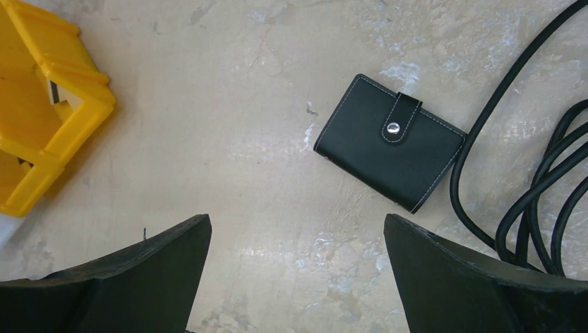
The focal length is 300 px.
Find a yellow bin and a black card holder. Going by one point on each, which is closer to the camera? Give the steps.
Yellow bin: pixel (48, 125), depth ≈ 40.3 cm
Black card holder: pixel (385, 139), depth ≈ 24.3 cm
Compare the depths: 24.3 < 40.3
Closer: black card holder
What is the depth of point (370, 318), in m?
0.281
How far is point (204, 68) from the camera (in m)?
0.334
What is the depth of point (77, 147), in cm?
37.9
